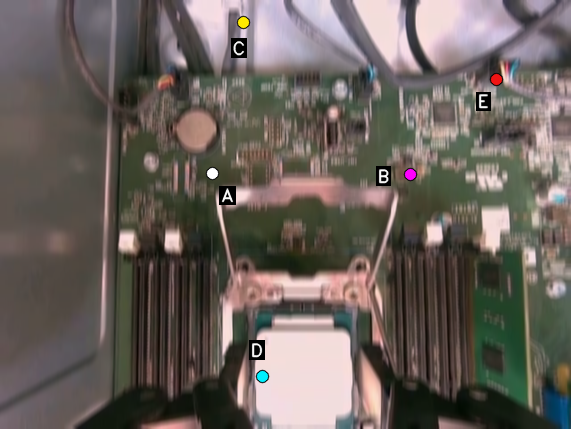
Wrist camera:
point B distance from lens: 0.173 m
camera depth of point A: 0.175 m
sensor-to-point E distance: 0.166 m
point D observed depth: 0.156 m
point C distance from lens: 0.197 m
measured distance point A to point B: 0.097 m
